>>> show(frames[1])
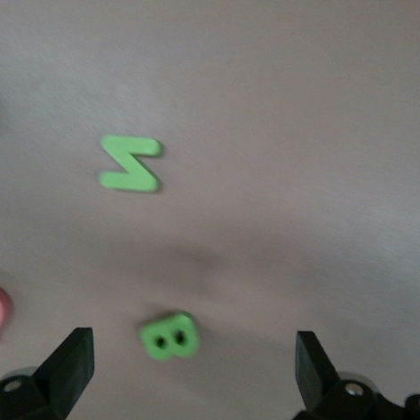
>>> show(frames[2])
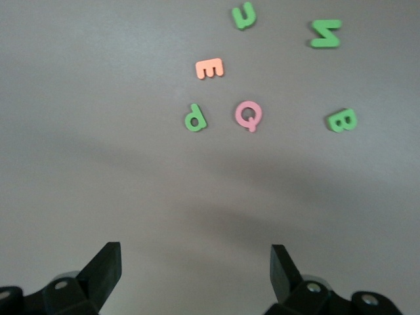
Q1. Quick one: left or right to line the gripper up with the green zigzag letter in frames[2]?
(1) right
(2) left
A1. 1

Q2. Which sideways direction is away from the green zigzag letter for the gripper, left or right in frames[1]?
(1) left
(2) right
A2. 2

